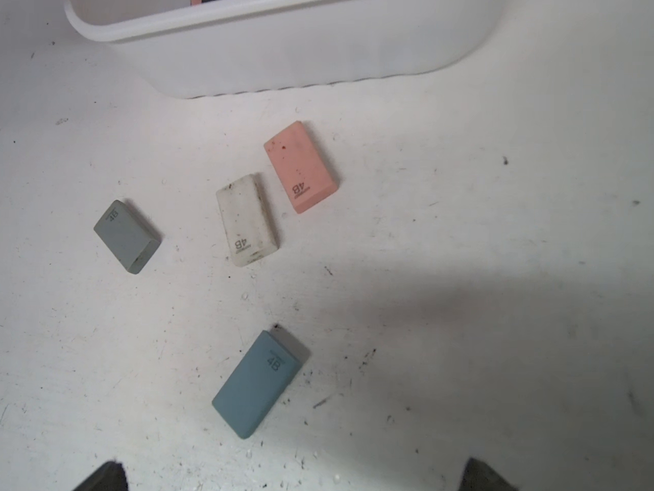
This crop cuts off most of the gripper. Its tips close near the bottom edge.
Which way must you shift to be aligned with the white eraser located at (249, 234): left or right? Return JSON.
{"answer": "left"}

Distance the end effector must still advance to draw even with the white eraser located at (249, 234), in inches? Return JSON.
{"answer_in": 4.6}

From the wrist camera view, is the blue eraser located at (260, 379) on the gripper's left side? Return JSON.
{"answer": true}

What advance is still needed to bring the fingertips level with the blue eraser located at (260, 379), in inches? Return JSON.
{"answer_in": 2.7}

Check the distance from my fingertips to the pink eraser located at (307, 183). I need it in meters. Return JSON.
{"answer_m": 0.134}

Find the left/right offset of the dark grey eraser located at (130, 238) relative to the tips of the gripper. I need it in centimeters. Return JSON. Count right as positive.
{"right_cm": -10.2}

